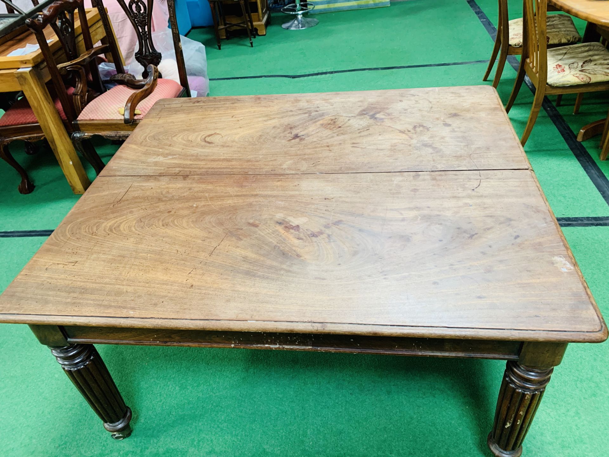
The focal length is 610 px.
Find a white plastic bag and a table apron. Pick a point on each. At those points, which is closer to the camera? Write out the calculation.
White plastic bag: pixel (172, 65), depth: about 285.1 cm
Table apron: pixel (297, 341), depth: about 139.6 cm
Comparison: 139.6 < 285.1
Answer: table apron
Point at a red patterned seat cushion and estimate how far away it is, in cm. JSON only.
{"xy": [121, 98], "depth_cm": 233.0}
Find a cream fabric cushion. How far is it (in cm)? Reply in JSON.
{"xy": [553, 30], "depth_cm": 261.6}
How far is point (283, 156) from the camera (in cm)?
169.9
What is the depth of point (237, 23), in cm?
385.5
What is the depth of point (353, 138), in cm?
173.2
